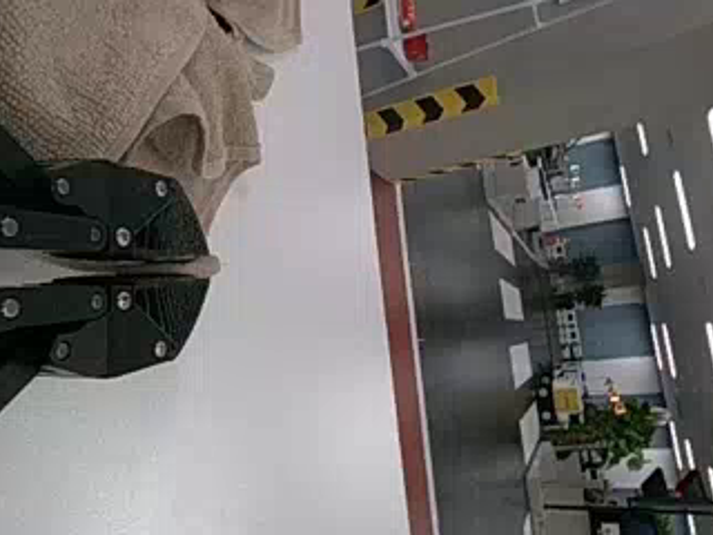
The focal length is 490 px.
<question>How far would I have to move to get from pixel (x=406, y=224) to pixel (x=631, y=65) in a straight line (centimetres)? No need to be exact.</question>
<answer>162 cm</answer>
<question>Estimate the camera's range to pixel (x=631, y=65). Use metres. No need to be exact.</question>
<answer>1.91 m</answer>
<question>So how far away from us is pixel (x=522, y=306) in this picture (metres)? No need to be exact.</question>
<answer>8.28 m</answer>
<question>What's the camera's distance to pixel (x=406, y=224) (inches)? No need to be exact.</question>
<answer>127 in</answer>
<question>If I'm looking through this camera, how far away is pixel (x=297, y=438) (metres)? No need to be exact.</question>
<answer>0.34 m</answer>
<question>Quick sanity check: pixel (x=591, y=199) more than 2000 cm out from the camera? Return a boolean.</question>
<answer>false</answer>
